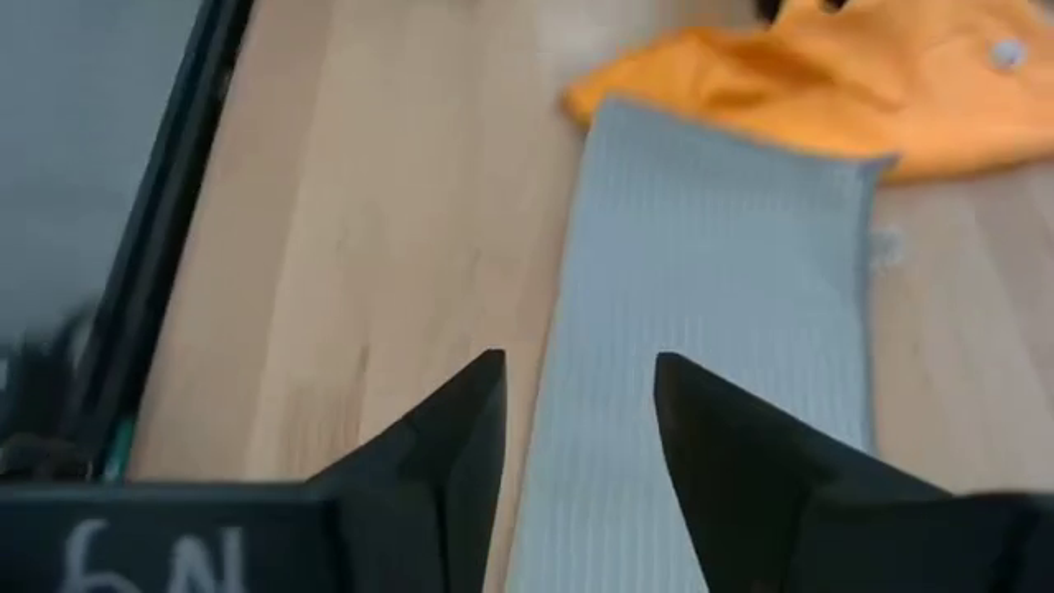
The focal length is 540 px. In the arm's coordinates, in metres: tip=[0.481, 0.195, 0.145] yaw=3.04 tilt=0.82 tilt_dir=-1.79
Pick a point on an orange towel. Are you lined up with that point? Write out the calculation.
Orange towel: at (857, 83)
Spot straight below the gripper: (510, 482)
Offset right in the image ≈ 0.225 m
Offset up in the image ≈ 0.252 m
Image right, in the arm's axes = (cos(yaw), sin(yaw)) = (cos(3.04), sin(3.04)) = (-0.995, 0.101)
Image up, in the arm's axes = (-sin(yaw), cos(yaw)) = (-0.101, -0.995)
Move = offset right * image right + offset up * image up = 0.225 * (-0.995, 0.101) + 0.252 * (-0.101, -0.995) = (-0.249, -0.228) m
Target = tip + move = (0.481, 0.195) + (-0.249, -0.228) = (0.232, -0.033) m
Length of the move = sqrt((-0.249)^2 + (-0.228)^2) = 0.338 m
Lined up (within 0.02 m)? 0.338 >= 0.02, so no
